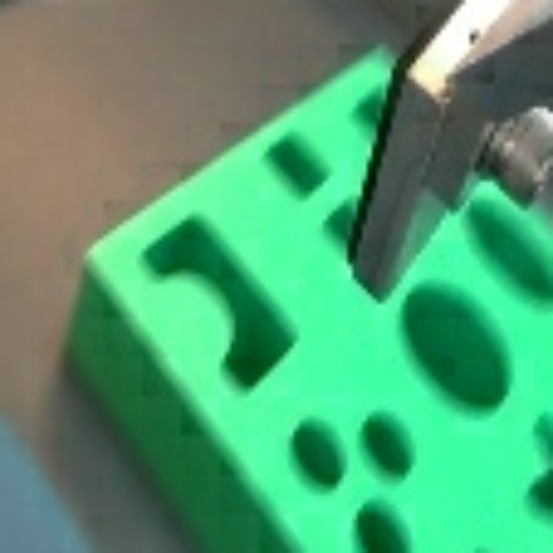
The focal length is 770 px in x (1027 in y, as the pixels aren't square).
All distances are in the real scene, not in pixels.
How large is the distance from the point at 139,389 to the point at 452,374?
165mm

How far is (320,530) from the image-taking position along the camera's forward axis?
0.922 ft

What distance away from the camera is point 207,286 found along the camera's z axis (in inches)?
13.67

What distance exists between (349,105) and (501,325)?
0.116 metres

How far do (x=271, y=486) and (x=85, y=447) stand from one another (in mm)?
84

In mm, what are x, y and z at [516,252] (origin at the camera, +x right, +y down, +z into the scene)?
(126, -11, 428)

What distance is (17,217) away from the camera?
358 mm

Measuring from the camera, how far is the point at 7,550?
0.640 ft

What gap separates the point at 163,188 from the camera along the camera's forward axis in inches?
15.96

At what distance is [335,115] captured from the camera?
410 millimetres

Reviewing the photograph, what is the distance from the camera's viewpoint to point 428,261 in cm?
37.8

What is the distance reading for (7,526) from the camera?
0.196 metres

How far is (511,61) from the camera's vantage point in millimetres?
107

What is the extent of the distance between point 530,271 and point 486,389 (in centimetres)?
7.4

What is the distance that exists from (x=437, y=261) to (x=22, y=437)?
203 mm

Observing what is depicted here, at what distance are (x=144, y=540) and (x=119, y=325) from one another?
0.065 m

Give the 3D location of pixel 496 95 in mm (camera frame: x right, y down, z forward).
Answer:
(30, -19, 110)

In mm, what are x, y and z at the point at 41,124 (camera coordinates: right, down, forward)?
(-126, -61, 393)
